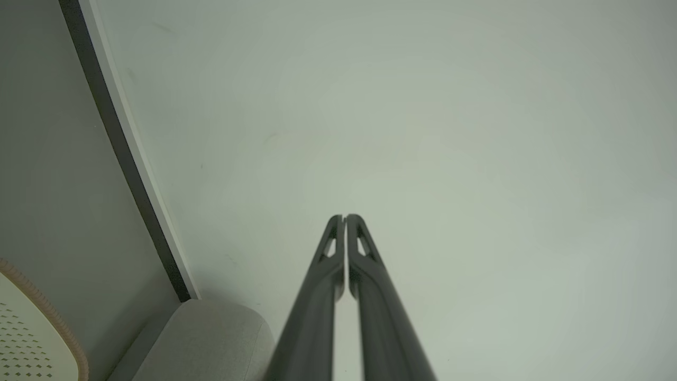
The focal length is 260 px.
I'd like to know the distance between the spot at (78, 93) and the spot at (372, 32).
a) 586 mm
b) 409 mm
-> a
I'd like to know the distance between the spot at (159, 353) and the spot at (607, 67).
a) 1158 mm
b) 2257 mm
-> a
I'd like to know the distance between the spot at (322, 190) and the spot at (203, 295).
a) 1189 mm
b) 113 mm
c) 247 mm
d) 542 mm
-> d
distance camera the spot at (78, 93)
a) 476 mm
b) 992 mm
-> a
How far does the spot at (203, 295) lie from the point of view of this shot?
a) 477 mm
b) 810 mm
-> b
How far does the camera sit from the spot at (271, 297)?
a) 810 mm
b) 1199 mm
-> a
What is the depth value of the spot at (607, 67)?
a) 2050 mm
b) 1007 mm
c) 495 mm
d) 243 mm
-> c
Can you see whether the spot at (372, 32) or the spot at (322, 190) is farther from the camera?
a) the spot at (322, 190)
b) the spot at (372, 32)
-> a
